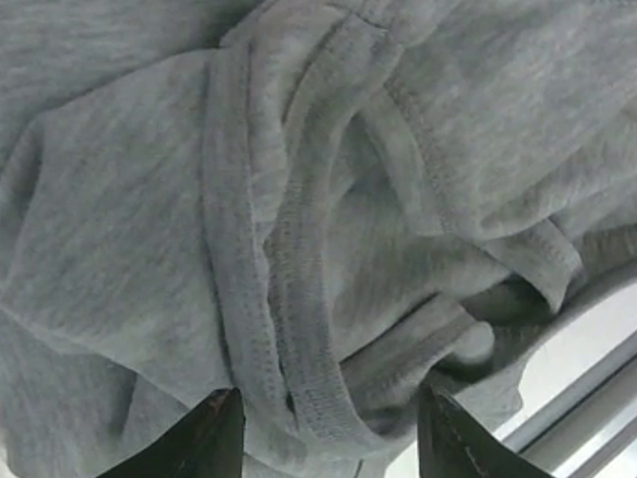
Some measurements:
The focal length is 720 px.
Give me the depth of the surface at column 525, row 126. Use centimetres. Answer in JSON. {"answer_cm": 18.1}
